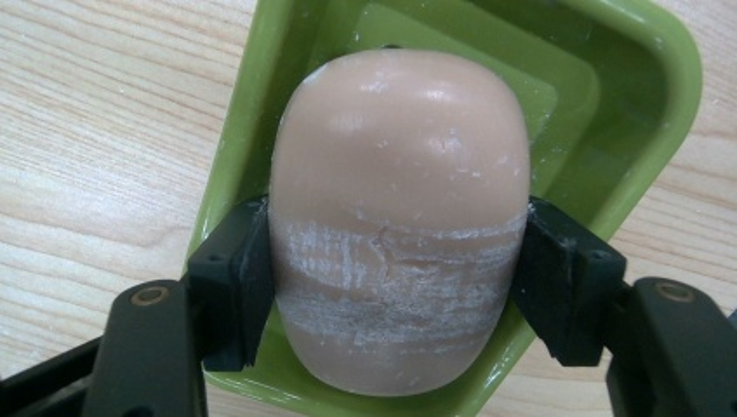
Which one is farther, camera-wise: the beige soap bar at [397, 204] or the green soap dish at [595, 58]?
The green soap dish.
